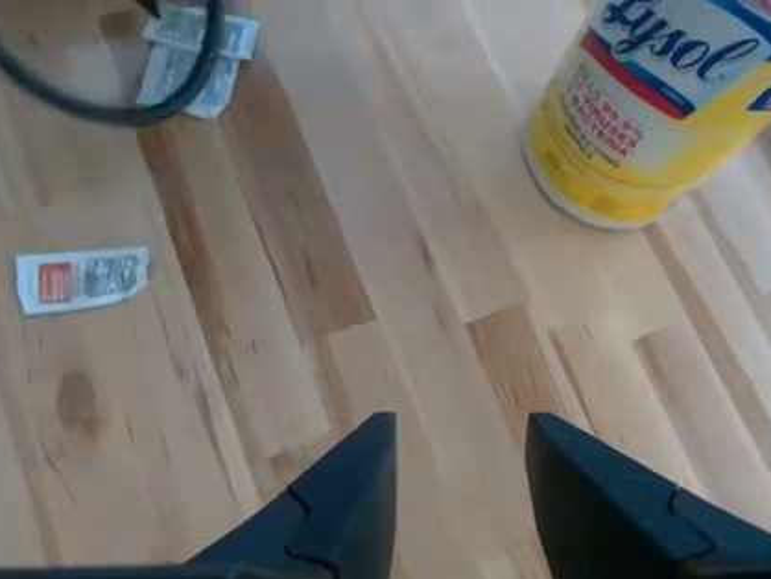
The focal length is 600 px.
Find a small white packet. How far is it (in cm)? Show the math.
Pixel: (76, 279)
Opposite edges: (17, 285), (145, 277)
Size in the image = √((145 - 17)² + (285 - 277)²) = 128 px
Physical size ≈ 6.1 cm
Distance from the camera = focal length × physical size / size in the image = 600 × 6.1 / 128 = 28.6 cm
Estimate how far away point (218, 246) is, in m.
0.321
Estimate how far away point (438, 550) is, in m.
0.296
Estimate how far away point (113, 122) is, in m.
0.330
